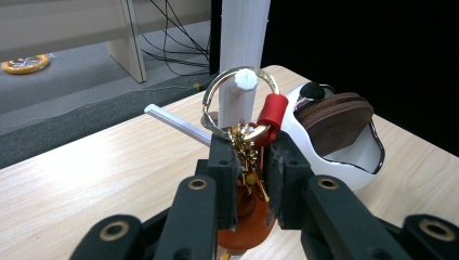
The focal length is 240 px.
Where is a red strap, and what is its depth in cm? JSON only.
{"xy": [276, 102], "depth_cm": 10.0}
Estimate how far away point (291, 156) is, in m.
0.085
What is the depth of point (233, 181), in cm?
7.9
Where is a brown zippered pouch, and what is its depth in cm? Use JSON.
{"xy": [333, 117], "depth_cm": 23.8}
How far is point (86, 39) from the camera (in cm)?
133.2
